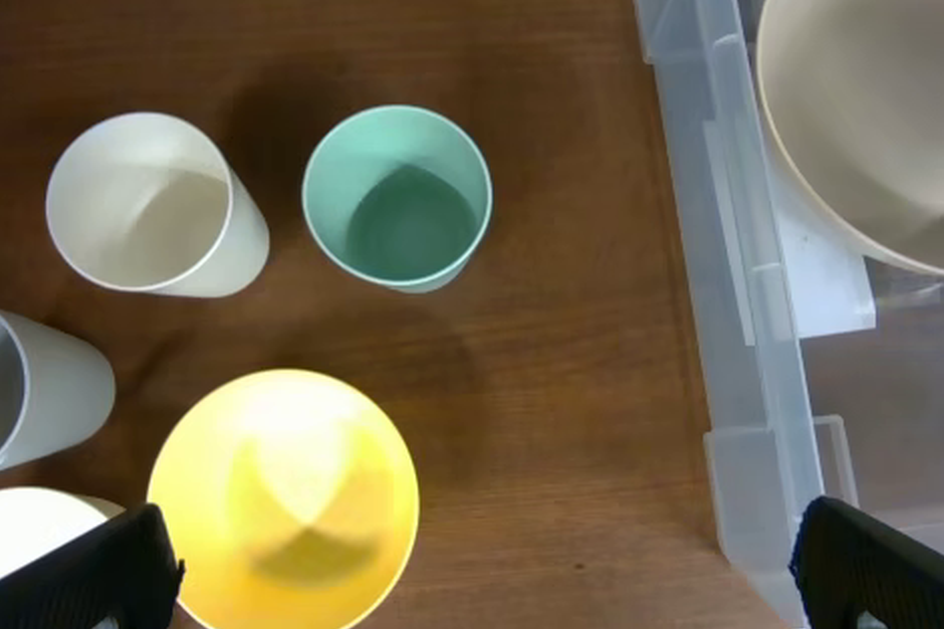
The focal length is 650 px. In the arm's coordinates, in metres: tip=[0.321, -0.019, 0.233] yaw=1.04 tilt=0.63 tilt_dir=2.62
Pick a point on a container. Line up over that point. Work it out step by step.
Container: at (942, 416)
Going straight down, the gripper lands at: (492, 453)
Error right in the image ≈ 0.236 m
Error up in the image ≈ 0.019 m
Image right, in the arm's axes = (cos(yaw), sin(yaw)) = (cos(1.04), sin(1.04)) = (0.506, 0.862)
Image up, in the arm's axes = (-sin(yaw), cos(yaw)) = (-0.862, 0.506)
Move = error right · image right + error up · image up = 0.236 · (0.506, 0.862) + 0.019 · (-0.862, 0.506) = (0.103, 0.213) m
New position = tip + move = (0.321, -0.019) + (0.103, 0.213) = (0.424, 0.194) m
Distance to move = √(0.103² + 0.213²) = 0.237 m
Already lined up (within 0.02 m)? 0.237 ≥ 0.02, so no
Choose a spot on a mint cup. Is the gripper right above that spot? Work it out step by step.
Mint cup: at (398, 197)
Going straight down, the gripper lands at: (492, 453)
Error right in the image ≈ -0.051 m
Error up in the image ≈ 0.134 m
Image right, in the arm's axes = (cos(yaw), sin(yaw)) = (cos(1.04), sin(1.04)) = (0.506, 0.862)
Image up, in the arm's axes = (-sin(yaw), cos(yaw)) = (-0.862, 0.506)
Move = error right · image right + error up · image up = -0.051 · (0.506, 0.862) + 0.134 · (-0.862, 0.506) = (-0.141, 0.024) m
New position = tip + move = (0.321, -0.019) + (-0.141, 0.024) = (0.180, 0.005) m
Distance to move = √((-0.141)² + 0.024²) = 0.143 m
Lined up (within 0.02 m)? 0.143 ≥ 0.02, so no
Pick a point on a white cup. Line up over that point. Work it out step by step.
White cup: at (157, 226)
Going straight down, the gripper lands at: (492, 453)
Error right in the image ≈ -0.171 m
Error up in the image ≈ 0.114 m
Image right, in the arm's axes = (cos(yaw), sin(yaw)) = (cos(1.04), sin(1.04)) = (0.506, 0.862)
Image up, in the arm's axes = (-sin(yaw), cos(yaw)) = (-0.862, 0.506)
Move = error right · image right + error up · image up = -0.171 · (0.506, 0.862) + 0.114 · (-0.862, 0.506) = (-0.185, -0.090) m
New position = tip + move = (0.321, -0.019) + (-0.185, -0.090) = (0.136, -0.109) m
Distance to move = √((-0.185)² + (-0.090)²) = 0.206 m
Already lined up (within 0.02 m)? 0.206 ≥ 0.02, so no
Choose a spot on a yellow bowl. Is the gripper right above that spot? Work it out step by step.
Yellow bowl: at (282, 477)
Going straight down, the gripper lands at: (492, 453)
Error right in the image ≈ -0.106 m
Error up in the image ≈ -0.013 m
Image right, in the arm's axes = (cos(yaw), sin(yaw)) = (cos(1.04), sin(1.04)) = (0.506, 0.862)
Image up, in the arm's axes = (-sin(yaw), cos(yaw)) = (-0.862, 0.506)
Move = error right · image right + error up · image up = -0.106 · (0.506, 0.862) + (-0.013) · (-0.862, 0.506) = (-0.042, -0.098) m
New position = tip + move = (0.321, -0.019) + (-0.042, -0.098) = (0.279, -0.117) m
Distance to move = √((-0.042)² + (-0.098)²) = 0.107 m
Lined up (within 0.02 m)? 0.107 ≥ 0.02, so no
